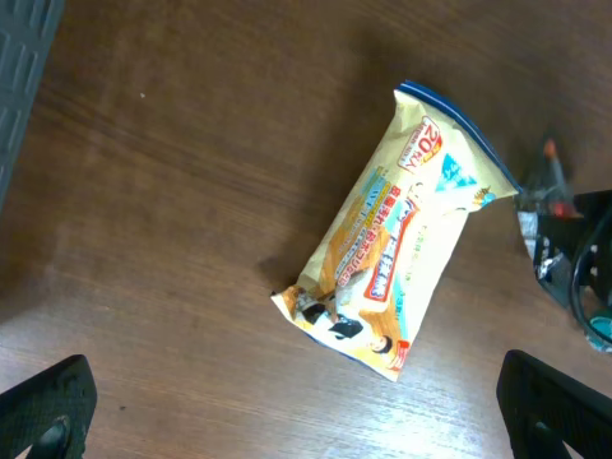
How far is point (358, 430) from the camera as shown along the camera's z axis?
1.242 ft

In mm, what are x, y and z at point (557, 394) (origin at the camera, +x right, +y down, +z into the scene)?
(46, 31, 76)

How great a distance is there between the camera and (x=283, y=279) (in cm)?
34.3

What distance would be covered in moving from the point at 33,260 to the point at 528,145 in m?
0.416

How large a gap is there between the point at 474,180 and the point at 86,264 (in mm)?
302

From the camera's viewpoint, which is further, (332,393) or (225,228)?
(332,393)

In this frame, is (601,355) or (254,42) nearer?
(254,42)

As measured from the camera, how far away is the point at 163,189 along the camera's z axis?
1.033ft

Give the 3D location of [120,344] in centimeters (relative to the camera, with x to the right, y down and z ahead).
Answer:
(-14.9, 9.2, 32.7)

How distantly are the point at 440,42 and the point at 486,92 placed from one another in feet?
0.189

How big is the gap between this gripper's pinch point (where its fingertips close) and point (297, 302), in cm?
22.5

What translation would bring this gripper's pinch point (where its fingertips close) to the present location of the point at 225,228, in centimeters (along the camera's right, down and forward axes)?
(-6.2, -3.4, 23.3)

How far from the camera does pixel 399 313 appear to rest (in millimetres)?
338

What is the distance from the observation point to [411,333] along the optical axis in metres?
0.349

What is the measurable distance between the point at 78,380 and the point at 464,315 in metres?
0.354

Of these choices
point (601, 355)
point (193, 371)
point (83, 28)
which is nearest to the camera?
point (83, 28)

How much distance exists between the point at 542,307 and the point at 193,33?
1.273 ft

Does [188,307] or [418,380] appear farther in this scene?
[418,380]

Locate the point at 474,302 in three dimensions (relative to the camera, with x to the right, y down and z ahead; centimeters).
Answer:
(15.4, 6.7, 37.9)

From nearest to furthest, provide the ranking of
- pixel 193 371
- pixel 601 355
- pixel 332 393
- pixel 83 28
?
pixel 83 28 → pixel 193 371 → pixel 332 393 → pixel 601 355

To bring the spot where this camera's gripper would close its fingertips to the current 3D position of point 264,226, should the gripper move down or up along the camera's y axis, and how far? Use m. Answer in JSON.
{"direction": "up", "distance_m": 0.036}

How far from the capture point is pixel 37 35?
0.241m

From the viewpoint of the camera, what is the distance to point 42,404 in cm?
7.5

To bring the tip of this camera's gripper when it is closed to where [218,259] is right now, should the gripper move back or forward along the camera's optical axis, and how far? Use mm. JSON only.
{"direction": "forward", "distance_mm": 236}

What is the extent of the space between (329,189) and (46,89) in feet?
0.722

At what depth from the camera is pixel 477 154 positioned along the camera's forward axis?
308 mm

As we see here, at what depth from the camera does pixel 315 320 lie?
0.306 metres
